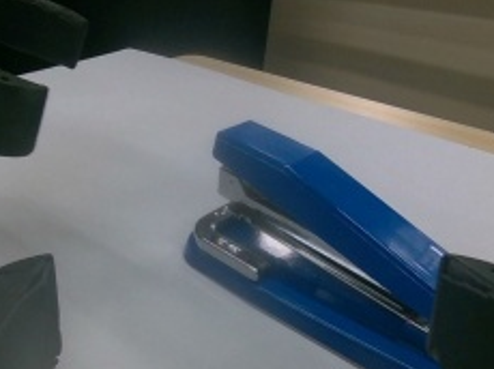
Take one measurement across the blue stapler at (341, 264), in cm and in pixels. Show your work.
True size: about 6.1 cm
Edge pixels: (301, 332), (380, 200)
Size in pixels = sqrt((380 - 301)^2 + (332 - 200)^2) = 154 px
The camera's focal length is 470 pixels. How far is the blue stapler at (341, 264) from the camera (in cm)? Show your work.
Distance = focal length * true size / size in pixels = 470 * 6.1 / 154 = 18.6 cm
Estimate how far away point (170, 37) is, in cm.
100.6
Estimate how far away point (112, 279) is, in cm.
21.7
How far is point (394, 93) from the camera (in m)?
1.39
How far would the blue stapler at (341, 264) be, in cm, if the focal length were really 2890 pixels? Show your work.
Distance = focal length * true size / size in pixels = 2890 * 6.1 / 154 = 114.5 cm
